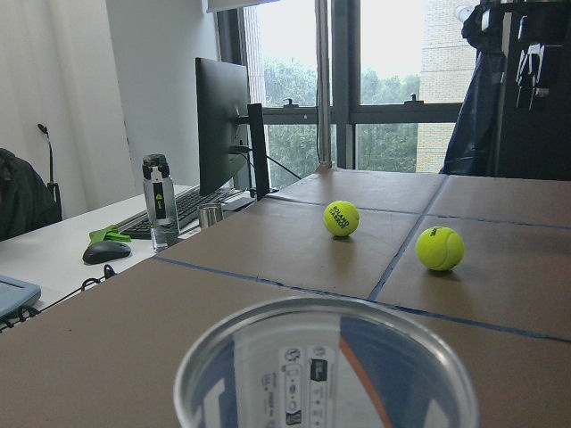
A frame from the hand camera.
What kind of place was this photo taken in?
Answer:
It looks like an office or lab room with desks beside large windows.
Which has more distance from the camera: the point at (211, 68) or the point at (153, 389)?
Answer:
the point at (211, 68)
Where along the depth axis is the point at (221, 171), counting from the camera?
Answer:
43.0 inches
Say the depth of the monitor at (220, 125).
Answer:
41.9 inches
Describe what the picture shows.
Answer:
Two yellow-green tennis balls sit on a brown surface marked with blue lines, with a round, shiny object close to the camera and a desk holding a monitor, keyboard, mouse and bottle to the left.
